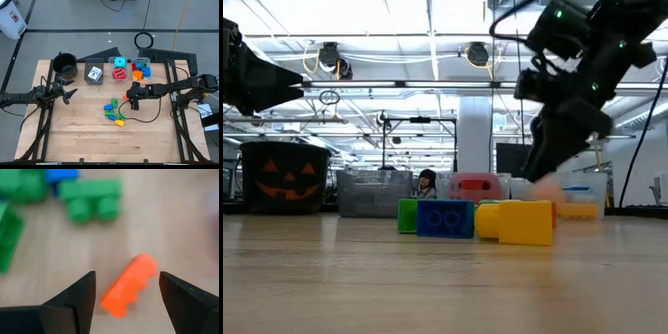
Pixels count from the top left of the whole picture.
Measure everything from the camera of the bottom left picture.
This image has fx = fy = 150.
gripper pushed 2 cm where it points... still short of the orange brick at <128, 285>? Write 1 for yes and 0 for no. 0
